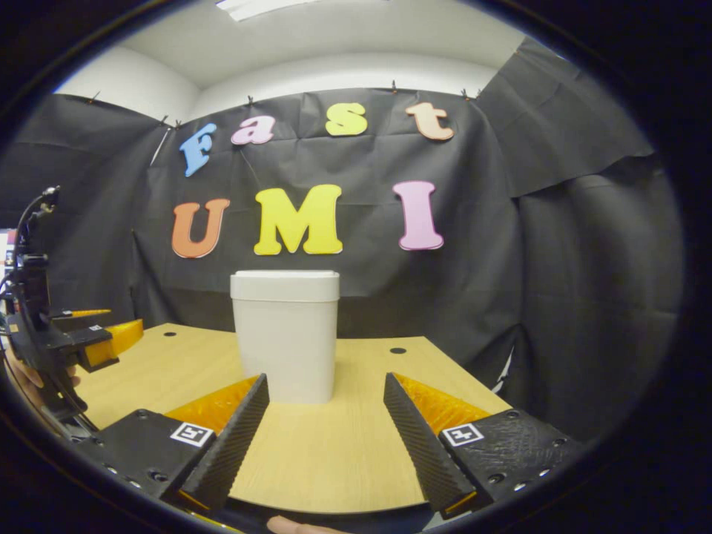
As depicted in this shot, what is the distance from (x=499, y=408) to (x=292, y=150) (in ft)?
3.909

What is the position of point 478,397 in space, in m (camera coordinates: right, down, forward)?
(0.272, 0.304, 0.379)

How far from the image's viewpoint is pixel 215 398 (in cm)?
9.3

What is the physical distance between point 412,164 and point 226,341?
3.407 ft

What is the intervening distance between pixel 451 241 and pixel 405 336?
439 millimetres

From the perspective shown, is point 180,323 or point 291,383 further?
point 180,323

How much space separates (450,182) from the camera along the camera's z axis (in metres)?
0.817

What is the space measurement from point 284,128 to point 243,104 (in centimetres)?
39.3

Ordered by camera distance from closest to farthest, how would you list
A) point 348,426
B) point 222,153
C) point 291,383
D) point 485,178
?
point 348,426 → point 291,383 → point 485,178 → point 222,153

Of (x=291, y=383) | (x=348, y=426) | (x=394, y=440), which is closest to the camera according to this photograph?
(x=394, y=440)

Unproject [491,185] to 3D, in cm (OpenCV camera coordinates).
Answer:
(56.2, -37.8, 79.9)

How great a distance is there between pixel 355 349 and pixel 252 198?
2.536 feet

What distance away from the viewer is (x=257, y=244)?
864 mm

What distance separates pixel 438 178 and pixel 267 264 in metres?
0.768

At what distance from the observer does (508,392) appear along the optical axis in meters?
0.728

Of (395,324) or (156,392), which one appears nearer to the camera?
(156,392)

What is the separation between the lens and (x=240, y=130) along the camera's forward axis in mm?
888

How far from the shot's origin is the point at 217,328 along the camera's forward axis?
83.7 centimetres

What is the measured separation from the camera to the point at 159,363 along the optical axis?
1.389ft

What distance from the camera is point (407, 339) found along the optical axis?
2.697 ft

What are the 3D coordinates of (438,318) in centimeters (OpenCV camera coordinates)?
(31.8, 21.7, 84.2)

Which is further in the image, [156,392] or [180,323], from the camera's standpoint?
[180,323]

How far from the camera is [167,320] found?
0.830 m
